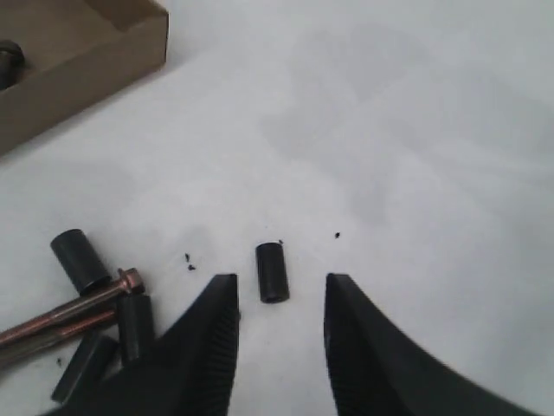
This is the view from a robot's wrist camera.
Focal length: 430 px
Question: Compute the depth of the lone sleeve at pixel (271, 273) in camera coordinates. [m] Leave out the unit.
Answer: 0.253

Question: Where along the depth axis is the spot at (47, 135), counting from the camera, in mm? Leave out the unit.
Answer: 271

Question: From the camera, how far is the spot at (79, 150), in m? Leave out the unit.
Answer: 0.272

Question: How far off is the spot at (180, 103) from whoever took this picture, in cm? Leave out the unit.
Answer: 31.2

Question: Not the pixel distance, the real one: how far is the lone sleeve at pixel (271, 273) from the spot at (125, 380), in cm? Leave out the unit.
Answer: 18.6

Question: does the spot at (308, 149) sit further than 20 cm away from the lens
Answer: yes

